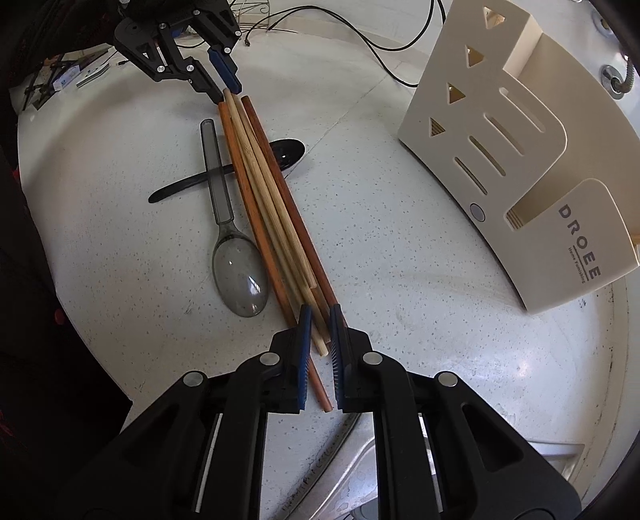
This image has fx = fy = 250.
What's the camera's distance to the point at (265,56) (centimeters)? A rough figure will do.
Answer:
Roughly 28 cm from the viewpoint.
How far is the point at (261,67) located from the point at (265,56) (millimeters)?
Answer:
Roughly 55 mm in a straight line.
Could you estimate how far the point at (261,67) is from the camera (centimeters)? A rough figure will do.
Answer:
About 26 cm from the camera.
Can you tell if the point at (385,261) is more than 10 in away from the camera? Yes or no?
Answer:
No.
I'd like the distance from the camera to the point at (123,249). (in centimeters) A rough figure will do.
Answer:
It's 14 cm away.
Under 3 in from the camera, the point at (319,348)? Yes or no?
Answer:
No.
